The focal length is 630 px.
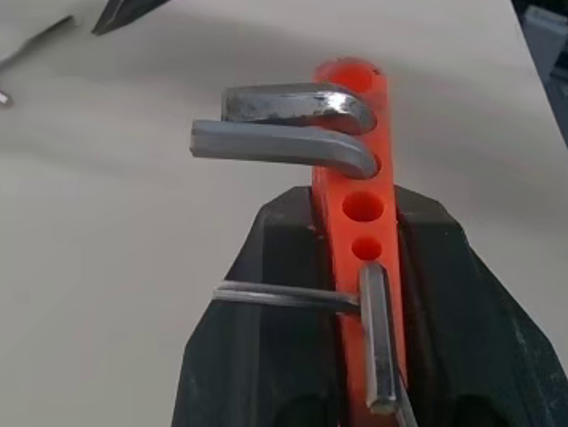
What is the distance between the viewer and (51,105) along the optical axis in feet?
0.914

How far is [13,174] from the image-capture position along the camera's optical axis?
0.253 meters

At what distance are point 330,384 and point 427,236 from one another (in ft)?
0.081

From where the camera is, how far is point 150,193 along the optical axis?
25.5 cm

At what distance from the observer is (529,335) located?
66 mm

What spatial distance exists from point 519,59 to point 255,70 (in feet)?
0.499

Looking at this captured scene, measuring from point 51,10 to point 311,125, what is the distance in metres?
0.294

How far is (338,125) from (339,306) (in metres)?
0.022

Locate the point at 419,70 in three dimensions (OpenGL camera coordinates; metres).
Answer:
(0.072, 0.076, -0.329)

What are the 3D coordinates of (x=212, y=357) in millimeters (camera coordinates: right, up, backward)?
(-7, -14, -64)

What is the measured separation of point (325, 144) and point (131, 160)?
206 mm

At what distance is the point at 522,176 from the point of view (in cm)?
29.0

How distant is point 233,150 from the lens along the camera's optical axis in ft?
0.229

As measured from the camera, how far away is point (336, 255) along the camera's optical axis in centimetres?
7.2

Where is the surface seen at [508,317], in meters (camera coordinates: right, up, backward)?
(0.024, -0.011, -0.067)

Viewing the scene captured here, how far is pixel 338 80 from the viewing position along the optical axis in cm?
7.7

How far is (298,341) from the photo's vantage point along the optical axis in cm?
6.4
